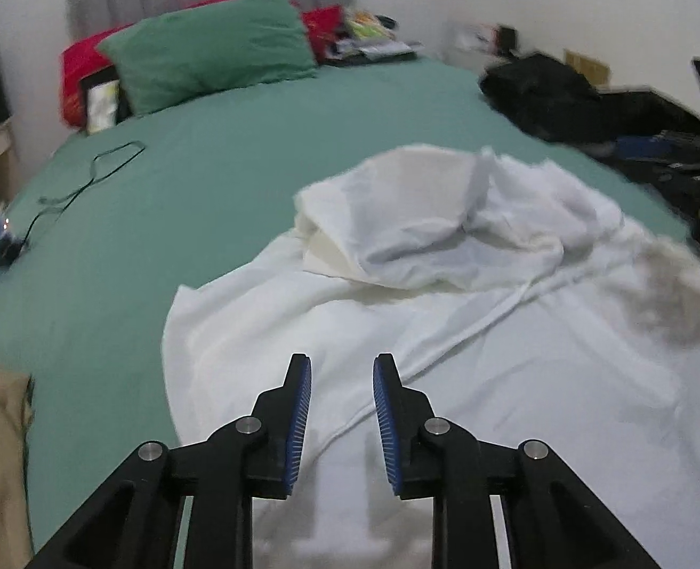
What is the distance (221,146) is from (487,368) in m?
0.500

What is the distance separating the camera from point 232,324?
0.203 metres

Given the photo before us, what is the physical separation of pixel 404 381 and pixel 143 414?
169 millimetres

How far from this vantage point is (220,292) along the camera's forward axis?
0.732ft

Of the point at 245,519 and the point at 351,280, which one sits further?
the point at 351,280

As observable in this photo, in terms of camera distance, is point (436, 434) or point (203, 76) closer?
point (436, 434)

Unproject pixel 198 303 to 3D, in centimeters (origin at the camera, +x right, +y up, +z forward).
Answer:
(-11.0, -1.4, 22.0)

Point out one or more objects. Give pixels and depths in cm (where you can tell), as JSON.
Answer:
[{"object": "green bed sheet", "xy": [218, 184], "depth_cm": 37.6}, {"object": "white garment", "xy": [479, 355], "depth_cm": 19.0}, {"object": "black cable", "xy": [84, 188]}, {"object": "green pillow", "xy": [218, 56], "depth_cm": 74.4}]

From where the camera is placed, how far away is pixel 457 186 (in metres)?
0.222

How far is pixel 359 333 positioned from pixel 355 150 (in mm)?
309

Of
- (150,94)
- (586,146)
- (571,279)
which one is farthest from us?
(150,94)

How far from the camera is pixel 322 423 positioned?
6.45 inches

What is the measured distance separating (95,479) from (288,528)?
0.439 feet

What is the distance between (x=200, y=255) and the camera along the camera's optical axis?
11.01 inches

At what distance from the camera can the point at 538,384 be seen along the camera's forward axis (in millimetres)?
173

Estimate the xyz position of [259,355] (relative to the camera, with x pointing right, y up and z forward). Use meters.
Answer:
(-0.054, -0.043, 0.188)

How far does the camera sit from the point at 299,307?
0.685 ft

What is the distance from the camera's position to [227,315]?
0.688 ft
